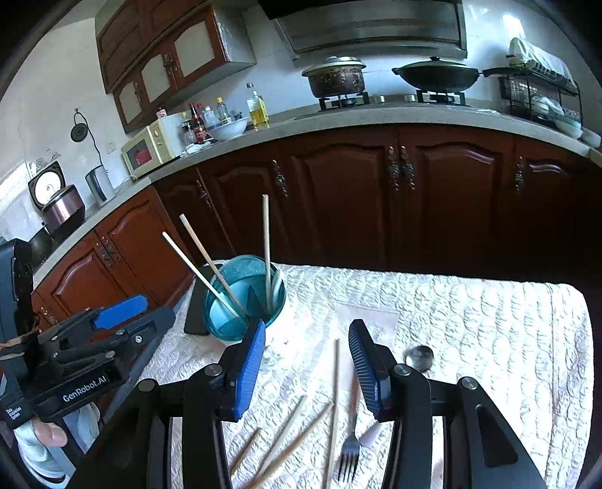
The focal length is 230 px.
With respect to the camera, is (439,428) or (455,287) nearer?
(439,428)

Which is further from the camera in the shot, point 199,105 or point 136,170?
point 136,170

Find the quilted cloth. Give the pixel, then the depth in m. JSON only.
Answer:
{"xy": [470, 338], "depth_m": 0.263}

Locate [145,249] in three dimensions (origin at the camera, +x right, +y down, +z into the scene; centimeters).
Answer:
(-84.2, -9.7, 102.5)

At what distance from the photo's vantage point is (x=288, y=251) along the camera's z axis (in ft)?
3.374

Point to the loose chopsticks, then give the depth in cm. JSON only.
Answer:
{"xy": [333, 410], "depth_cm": 26.3}

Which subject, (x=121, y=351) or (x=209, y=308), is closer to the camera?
(x=121, y=351)

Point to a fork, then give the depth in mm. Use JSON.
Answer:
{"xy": [349, 447], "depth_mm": 217}

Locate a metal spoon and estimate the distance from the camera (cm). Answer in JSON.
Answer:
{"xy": [420, 357], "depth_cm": 27.6}

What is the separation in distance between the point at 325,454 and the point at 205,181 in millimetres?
1028

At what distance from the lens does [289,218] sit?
0.907m

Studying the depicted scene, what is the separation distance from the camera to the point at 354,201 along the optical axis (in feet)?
2.515

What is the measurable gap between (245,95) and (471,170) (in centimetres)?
125.1

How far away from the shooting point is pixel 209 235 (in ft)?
3.733

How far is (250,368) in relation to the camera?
0.093 metres

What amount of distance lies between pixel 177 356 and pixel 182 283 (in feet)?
3.419

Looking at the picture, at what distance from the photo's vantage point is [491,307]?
10.29 inches

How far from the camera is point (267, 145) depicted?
71.7 cm

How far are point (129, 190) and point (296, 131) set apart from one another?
0.899 meters

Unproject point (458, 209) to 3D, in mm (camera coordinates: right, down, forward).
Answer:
(517, -193, 633)

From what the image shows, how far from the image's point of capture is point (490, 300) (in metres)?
0.266
